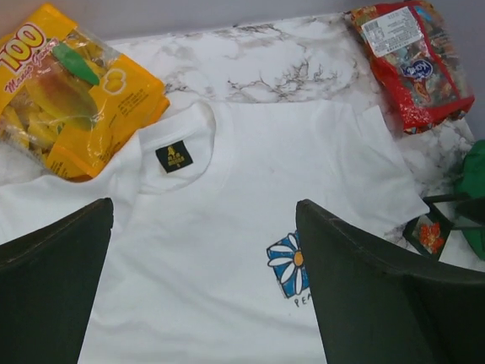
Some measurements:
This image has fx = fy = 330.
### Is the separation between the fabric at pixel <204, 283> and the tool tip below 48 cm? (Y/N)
Y

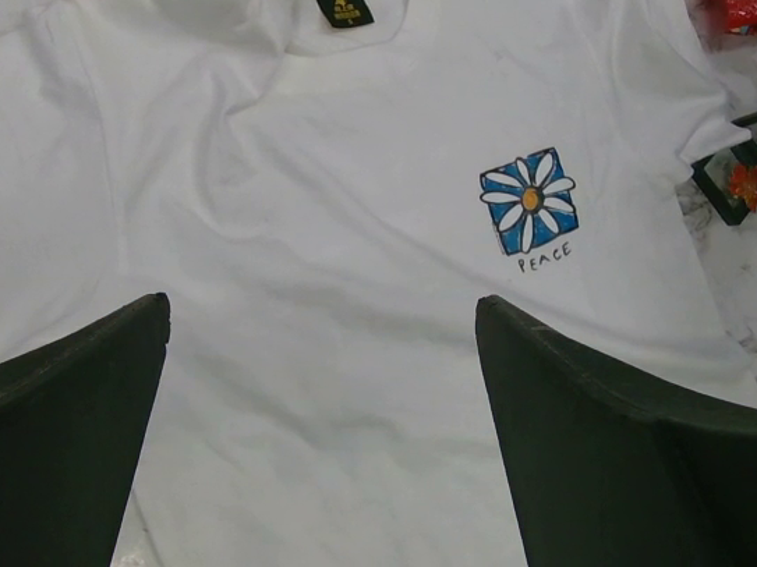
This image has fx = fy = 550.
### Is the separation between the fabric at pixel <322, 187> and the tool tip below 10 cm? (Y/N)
N

